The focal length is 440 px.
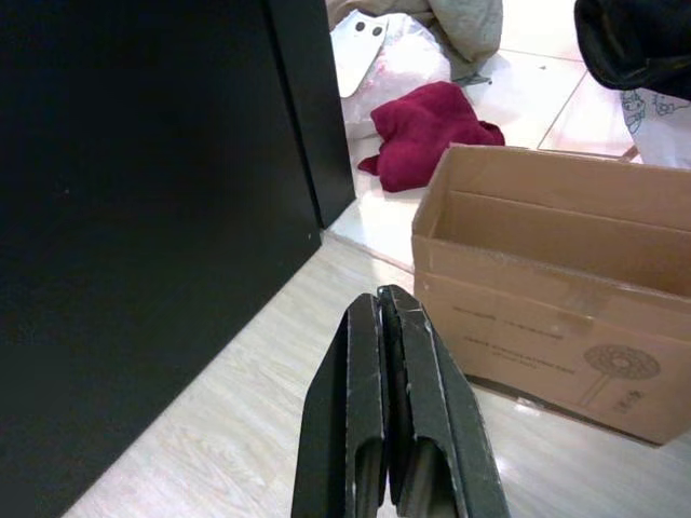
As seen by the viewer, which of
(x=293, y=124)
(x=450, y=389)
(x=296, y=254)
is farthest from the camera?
(x=296, y=254)

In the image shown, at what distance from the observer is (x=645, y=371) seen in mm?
547

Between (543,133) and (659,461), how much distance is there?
0.856 m

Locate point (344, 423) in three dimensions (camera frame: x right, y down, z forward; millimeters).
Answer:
(-1, 26, 67)

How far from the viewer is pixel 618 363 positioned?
55.8 cm

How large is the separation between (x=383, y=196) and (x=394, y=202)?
35 mm

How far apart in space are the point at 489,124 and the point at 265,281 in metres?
0.745

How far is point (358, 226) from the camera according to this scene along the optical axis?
1.105 metres

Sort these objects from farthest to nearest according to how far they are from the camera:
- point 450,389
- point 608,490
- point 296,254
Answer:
1. point 296,254
2. point 608,490
3. point 450,389

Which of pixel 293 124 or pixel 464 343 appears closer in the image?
pixel 464 343

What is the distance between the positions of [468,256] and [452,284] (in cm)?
7.1

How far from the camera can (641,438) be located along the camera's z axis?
0.714 meters

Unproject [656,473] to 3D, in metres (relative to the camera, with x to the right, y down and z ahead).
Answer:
(0.487, 0.346, 0.694)

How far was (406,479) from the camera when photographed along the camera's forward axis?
0.222 feet

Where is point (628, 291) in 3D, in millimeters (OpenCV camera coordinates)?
(289, 37, 454)

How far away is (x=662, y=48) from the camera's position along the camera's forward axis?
651 millimetres

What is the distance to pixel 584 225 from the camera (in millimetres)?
620

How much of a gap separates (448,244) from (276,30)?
46.5 cm

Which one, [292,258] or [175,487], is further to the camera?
[292,258]

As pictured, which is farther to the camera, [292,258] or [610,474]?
[292,258]

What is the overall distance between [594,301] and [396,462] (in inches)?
19.53

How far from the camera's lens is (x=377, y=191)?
1.175m

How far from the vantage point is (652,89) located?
2.163 feet
